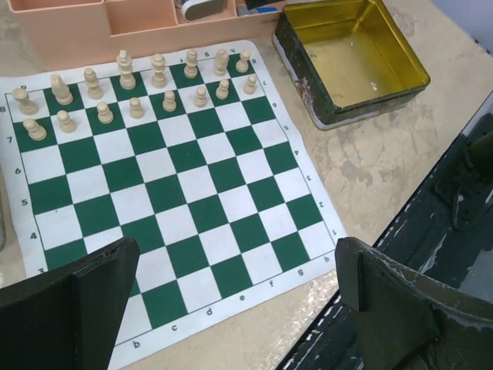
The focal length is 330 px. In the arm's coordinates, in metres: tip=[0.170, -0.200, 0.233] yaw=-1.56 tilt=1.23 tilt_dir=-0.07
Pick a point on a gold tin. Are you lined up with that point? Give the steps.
Gold tin: at (356, 69)
Going straight down, the gripper lands at: (203, 290)
Error right in the image ≈ 0.208 m
Error up in the image ≈ 0.325 m
Image right, in the arm's axes = (cos(yaw), sin(yaw)) = (cos(-1.56), sin(-1.56)) = (0.011, -1.000)
Image up, in the arm's axes = (-sin(yaw), cos(yaw)) = (1.000, 0.011)
Move = error right × image right + error up × image up = 0.208 × (0.011, -1.000) + 0.325 × (1.000, 0.011) = (0.327, -0.204) m
Target = tip + move = (0.170, -0.200) + (0.327, -0.204) = (0.497, -0.404) m
Length of the move = √(0.327² + (-0.204)²) = 0.385 m
Lined up (within 0.02 m)? 0.385 ≥ 0.02, so no
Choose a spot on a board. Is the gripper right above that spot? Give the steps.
Board: at (191, 179)
Going straight down, the gripper lands at: (203, 290)
Error right in the image ≈ -0.022 m
Error up in the image ≈ 0.122 m
Image right, in the arm's axes = (cos(yaw), sin(yaw)) = (cos(-1.56), sin(-1.56)) = (0.011, -1.000)
Image up, in the arm's axes = (-sin(yaw), cos(yaw)) = (1.000, 0.011)
Move = error right × image right + error up × image up = -0.022 × (0.011, -1.000) + 0.122 × (1.000, 0.011) = (0.122, 0.023) m
Target = tip + move = (0.170, -0.200) + (0.122, 0.023) = (0.292, -0.177) m
Length of the move = √(0.122² + 0.023²) = 0.124 m
Lined up (within 0.02 m)? 0.124 ≥ 0.02, so no
